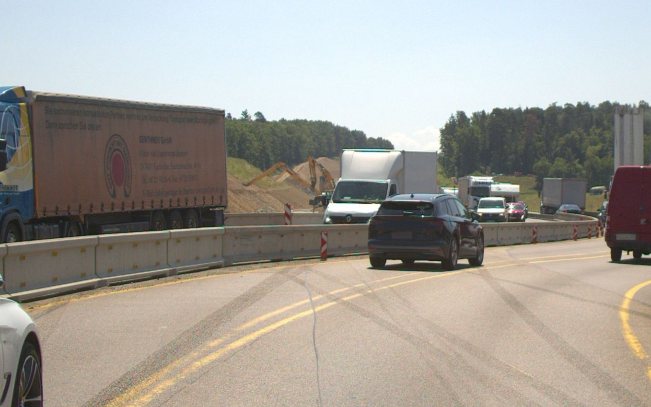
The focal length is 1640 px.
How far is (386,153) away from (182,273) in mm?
25367

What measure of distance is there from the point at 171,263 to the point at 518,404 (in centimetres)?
1670

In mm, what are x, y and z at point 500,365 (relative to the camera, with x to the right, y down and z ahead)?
(1609, 1476, 15073)

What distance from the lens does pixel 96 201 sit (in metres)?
40.4

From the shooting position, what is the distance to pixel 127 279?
26.0 metres

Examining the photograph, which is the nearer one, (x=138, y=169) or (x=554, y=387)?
(x=554, y=387)

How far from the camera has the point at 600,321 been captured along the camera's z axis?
2055 centimetres

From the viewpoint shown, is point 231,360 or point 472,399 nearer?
point 472,399

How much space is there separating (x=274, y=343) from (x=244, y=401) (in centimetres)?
465

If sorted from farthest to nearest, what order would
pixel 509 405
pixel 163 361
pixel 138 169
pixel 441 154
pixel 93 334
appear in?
pixel 441 154, pixel 138 169, pixel 93 334, pixel 163 361, pixel 509 405

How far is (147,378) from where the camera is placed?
13610 millimetres

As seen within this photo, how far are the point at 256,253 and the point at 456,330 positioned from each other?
15700 millimetres

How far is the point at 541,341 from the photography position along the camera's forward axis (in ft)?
57.8

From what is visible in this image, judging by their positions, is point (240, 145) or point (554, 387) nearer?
point (554, 387)

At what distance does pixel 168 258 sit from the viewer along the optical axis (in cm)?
2854

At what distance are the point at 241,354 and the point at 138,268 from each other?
11.5m

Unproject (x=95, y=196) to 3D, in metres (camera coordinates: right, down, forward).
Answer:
(-5.62, -0.18, 40.28)

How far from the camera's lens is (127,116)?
4245 centimetres

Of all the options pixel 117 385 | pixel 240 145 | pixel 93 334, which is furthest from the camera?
pixel 240 145

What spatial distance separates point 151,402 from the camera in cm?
1193

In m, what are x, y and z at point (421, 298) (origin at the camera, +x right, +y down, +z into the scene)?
(1.41, 1.40, 24.20)

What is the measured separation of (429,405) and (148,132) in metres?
32.3

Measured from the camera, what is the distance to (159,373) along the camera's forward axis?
13.9m
